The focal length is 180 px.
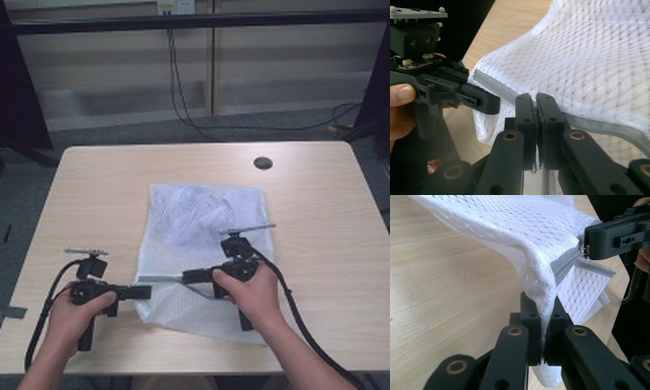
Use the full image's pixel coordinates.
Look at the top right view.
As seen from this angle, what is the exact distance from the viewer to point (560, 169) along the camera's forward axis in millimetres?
77

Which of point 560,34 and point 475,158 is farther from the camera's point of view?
point 475,158

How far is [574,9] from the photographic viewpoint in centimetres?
18.1

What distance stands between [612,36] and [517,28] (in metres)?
0.17

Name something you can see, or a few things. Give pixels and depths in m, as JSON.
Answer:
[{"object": "zipper tape", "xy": [597, 125], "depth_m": 0.091}]

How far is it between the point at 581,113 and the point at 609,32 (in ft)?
0.34

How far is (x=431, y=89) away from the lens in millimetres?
147

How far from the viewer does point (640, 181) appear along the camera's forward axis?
0.168 feet

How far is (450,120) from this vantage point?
0.36 m

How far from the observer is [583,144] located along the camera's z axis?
64mm

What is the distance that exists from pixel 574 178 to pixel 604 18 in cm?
15.5

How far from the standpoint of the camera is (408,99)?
0.16 m

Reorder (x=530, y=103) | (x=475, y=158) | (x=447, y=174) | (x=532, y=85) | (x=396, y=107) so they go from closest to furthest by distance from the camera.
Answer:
1. (x=447, y=174)
2. (x=530, y=103)
3. (x=532, y=85)
4. (x=396, y=107)
5. (x=475, y=158)

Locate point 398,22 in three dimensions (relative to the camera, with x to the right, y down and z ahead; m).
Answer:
(-0.113, -0.070, 0.161)

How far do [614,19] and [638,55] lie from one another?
44 millimetres

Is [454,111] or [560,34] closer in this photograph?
[560,34]

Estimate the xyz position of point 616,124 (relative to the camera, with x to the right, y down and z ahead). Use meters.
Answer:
(0.047, 0.013, 0.086)

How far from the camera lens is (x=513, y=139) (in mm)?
68
